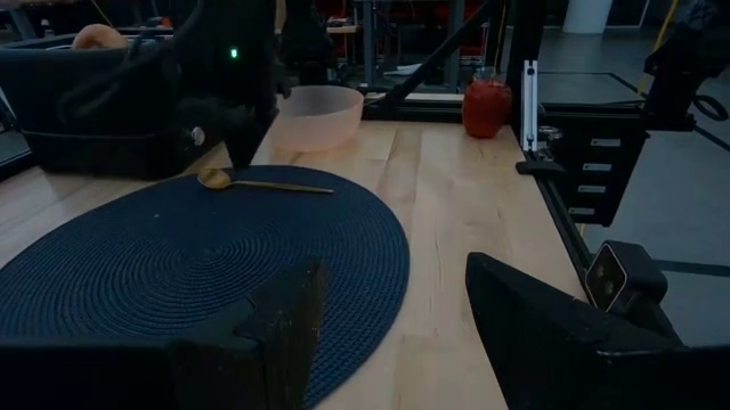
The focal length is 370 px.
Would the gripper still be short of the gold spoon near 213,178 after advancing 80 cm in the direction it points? No
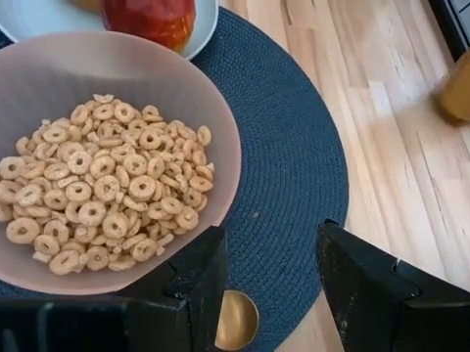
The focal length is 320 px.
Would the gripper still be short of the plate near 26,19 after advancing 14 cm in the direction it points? Yes
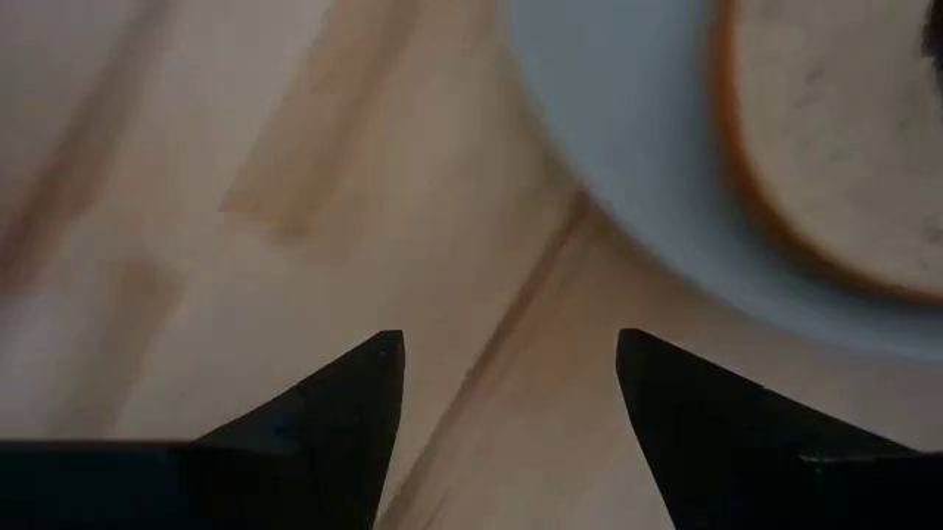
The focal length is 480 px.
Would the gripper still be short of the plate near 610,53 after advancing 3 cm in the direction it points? Yes
